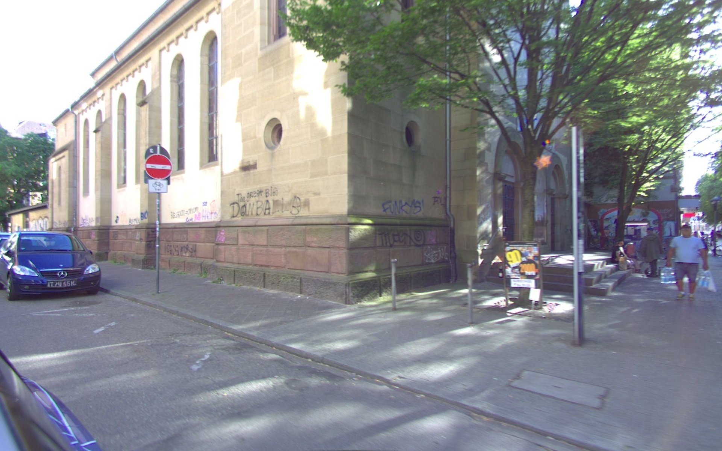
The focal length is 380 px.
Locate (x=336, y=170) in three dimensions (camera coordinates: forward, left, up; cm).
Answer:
(784, 40, 110)

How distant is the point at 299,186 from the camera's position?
8.60m

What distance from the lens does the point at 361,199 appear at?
25.9 ft

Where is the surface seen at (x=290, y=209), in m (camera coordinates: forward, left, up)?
(8.82, 1.54, 0.35)

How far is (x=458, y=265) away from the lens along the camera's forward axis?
10.6 metres

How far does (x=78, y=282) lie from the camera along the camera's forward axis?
9.04 m

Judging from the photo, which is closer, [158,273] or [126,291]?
[126,291]

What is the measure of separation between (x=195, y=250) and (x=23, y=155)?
4476cm

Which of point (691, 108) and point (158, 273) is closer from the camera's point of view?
point (691, 108)

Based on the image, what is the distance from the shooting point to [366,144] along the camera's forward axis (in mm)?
8093

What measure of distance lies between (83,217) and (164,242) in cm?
1192

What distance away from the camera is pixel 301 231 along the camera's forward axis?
834 centimetres

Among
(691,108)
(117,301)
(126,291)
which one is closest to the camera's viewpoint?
(691,108)

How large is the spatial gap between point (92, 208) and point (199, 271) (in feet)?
43.6

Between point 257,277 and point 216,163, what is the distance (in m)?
5.13

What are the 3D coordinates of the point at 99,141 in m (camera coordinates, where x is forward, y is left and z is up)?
(18.53, 12.63, 3.95)

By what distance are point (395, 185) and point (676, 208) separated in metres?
27.0

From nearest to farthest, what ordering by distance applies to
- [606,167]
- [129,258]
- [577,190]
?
[577,190] < [129,258] < [606,167]

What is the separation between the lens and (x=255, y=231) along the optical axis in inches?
374

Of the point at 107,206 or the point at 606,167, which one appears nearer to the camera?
the point at 107,206

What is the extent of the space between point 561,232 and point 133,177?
19778mm

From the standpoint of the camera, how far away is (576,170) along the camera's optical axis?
493cm

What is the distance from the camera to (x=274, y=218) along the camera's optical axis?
9217 mm
